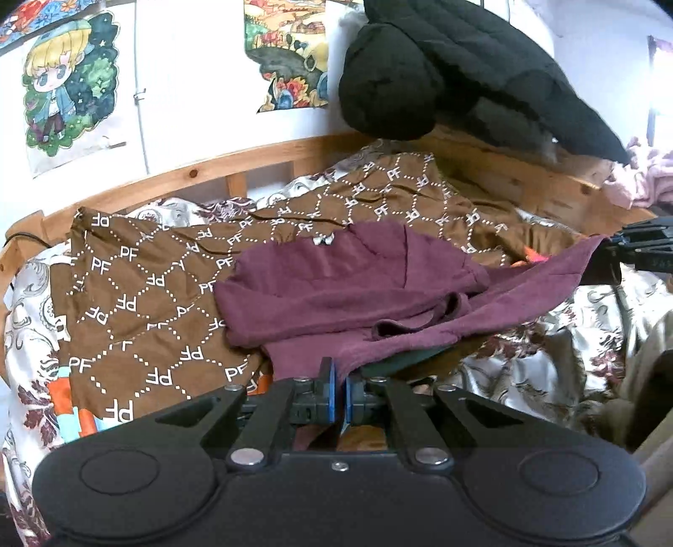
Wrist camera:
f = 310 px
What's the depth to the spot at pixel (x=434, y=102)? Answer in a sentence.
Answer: From the lens, the spot at pixel (x=434, y=102) is about 63.1 cm away.
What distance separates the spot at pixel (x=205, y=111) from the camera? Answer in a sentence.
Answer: The depth at the spot at pixel (x=205, y=111) is 66.7 cm.
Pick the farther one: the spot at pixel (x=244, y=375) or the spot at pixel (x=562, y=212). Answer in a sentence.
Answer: Looking at the spot at pixel (x=244, y=375) and the spot at pixel (x=562, y=212), the one further back is the spot at pixel (x=562, y=212).
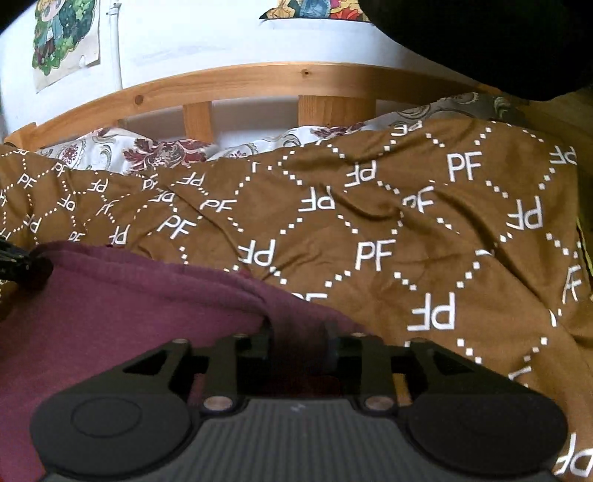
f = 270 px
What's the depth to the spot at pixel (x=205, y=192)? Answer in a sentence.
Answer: From the lens, the spot at pixel (x=205, y=192) is about 28.9 cm away.
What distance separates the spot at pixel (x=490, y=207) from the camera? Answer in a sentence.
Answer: The depth at the spot at pixel (x=490, y=207) is 18.0 cm.
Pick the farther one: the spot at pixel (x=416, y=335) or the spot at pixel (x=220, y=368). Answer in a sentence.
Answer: Looking at the spot at pixel (x=416, y=335) and the spot at pixel (x=220, y=368), the one further back is the spot at pixel (x=416, y=335).
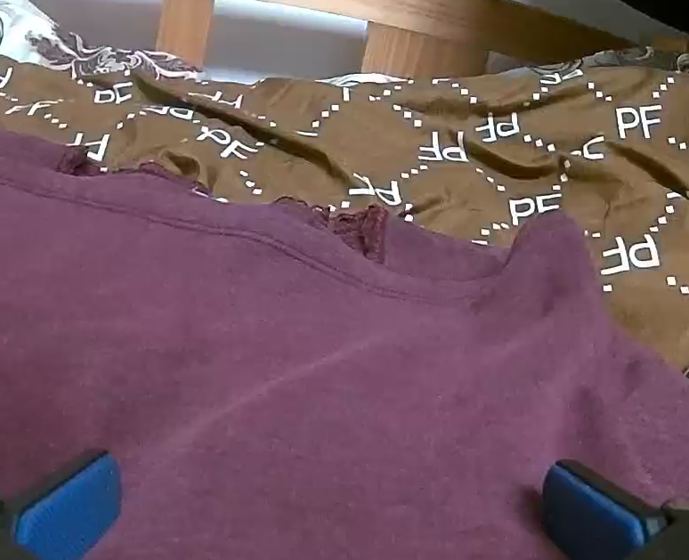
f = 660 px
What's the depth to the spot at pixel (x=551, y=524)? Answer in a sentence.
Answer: From the lens, the spot at pixel (x=551, y=524) is about 12.8 cm away.
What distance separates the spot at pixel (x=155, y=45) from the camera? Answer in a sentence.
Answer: The depth at the spot at pixel (x=155, y=45) is 57.9 cm.
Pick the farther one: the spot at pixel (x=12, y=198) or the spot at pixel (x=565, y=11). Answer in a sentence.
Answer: Looking at the spot at pixel (x=12, y=198) and the spot at pixel (x=565, y=11), the one further back is the spot at pixel (x=565, y=11).
